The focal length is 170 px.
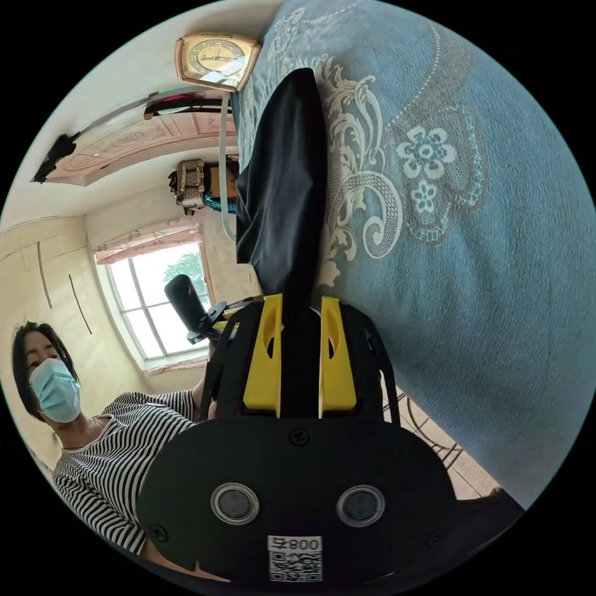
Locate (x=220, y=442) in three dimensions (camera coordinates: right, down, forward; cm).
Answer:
(-2.5, 4.4, 4.0)

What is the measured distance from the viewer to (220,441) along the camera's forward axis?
0.133 ft

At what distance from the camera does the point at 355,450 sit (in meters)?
0.040

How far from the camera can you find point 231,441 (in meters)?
0.041

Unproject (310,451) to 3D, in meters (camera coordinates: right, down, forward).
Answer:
(0.003, 0.044, 0.041)

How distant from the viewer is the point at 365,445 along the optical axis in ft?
0.134

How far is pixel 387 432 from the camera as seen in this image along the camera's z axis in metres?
0.044

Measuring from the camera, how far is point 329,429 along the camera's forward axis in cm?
4.6

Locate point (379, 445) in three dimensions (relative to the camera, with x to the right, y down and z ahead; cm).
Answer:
(2.5, 4.5, 4.1)

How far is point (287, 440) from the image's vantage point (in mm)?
43

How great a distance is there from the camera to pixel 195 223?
2.464 meters

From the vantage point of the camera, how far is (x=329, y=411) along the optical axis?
0.195 ft
